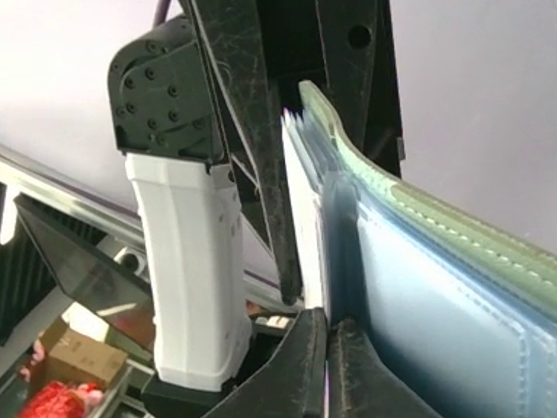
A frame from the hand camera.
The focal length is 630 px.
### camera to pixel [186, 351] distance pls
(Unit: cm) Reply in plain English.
It's 43 centimeters away.

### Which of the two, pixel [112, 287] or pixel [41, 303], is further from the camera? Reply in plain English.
It would be pixel [41, 303].

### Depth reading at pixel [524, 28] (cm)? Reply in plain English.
About 58 centimeters from the camera.

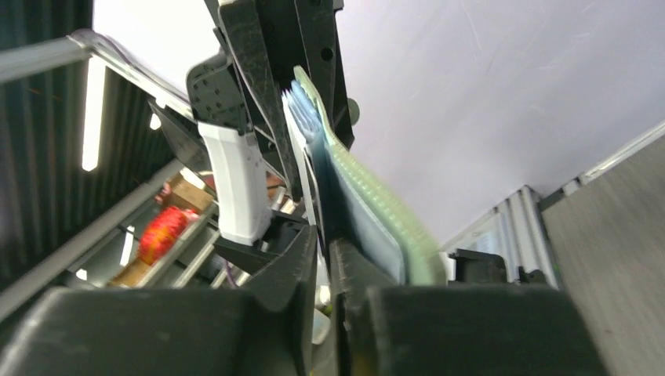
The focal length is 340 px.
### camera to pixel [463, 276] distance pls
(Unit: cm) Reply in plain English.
It's 41 centimeters away.

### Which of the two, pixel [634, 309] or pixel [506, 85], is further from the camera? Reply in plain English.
It would be pixel [506, 85].

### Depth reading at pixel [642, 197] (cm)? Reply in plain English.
About 43 centimeters from the camera.

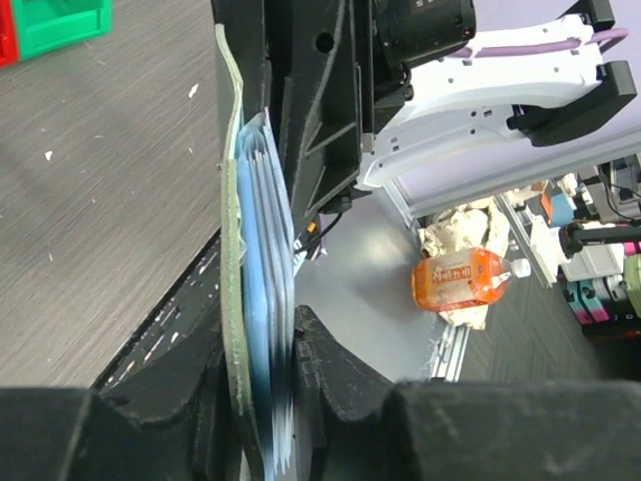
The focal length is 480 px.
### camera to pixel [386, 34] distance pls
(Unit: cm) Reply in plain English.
It's 28 centimeters away.

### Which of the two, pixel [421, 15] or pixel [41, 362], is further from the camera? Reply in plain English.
It would be pixel [41, 362].

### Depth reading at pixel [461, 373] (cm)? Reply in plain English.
About 104 centimeters from the camera.

